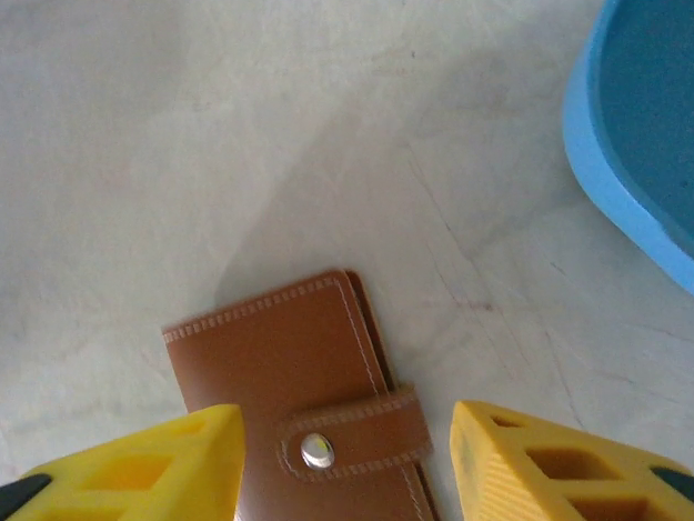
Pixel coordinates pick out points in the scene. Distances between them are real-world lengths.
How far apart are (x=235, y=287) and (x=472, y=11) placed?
0.123 m

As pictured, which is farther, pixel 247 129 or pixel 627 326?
pixel 247 129

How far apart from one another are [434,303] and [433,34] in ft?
0.282

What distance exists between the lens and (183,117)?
167 millimetres

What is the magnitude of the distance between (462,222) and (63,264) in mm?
170

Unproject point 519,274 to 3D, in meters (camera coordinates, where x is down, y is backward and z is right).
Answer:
(0.005, -0.136, 0.053)

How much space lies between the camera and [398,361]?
14.9cm

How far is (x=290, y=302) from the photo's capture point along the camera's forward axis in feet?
0.465

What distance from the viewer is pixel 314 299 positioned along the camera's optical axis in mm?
141

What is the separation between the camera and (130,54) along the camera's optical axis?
17.2 centimetres

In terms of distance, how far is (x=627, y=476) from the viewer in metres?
0.061

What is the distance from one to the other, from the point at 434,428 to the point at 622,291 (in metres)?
0.072

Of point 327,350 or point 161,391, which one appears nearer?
point 327,350

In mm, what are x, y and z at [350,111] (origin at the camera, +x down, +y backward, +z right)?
(-50, -148, 1)

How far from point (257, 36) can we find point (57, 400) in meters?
0.182

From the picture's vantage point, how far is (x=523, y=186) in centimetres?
13.4

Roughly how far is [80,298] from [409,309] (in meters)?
0.144

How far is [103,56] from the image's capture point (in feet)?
0.575

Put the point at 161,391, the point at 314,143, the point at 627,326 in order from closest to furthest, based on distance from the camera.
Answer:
the point at 627,326 < the point at 314,143 < the point at 161,391

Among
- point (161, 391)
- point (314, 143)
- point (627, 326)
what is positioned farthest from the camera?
point (161, 391)

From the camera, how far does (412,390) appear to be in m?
0.141

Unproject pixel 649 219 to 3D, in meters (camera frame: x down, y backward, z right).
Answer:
(-0.008, -0.088, 0.060)

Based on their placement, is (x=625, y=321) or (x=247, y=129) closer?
(x=625, y=321)
